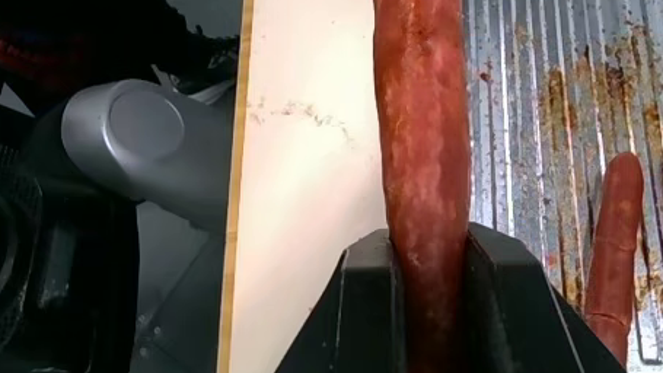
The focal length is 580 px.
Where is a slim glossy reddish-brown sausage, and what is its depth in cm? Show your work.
Pixel: (608, 299)
Edge pixels: (592, 255), (632, 260)
Span in the image = √((632 - 592)² + (260 - 255)²) = 40 px
Actual span ≈ 1.4 cm
Distance from the camera = focal length · actual span / span in the image = 580 · 1.4 / 40 = 20.3 cm
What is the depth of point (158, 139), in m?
0.408
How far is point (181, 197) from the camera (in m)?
0.429
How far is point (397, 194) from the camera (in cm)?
8.8
